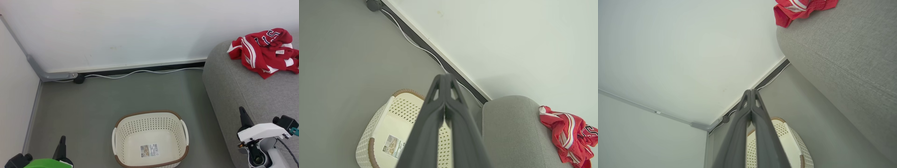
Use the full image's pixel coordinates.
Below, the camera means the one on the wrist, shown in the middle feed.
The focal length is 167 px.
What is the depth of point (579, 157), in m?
0.46
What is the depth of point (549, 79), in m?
0.73
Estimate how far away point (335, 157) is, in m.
0.36
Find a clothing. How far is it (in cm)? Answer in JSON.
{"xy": [569, 135], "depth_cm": 49.4}
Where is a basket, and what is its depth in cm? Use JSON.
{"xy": [388, 122], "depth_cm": 48.7}
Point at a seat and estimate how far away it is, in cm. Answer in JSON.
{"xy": [519, 143], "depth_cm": 51.9}
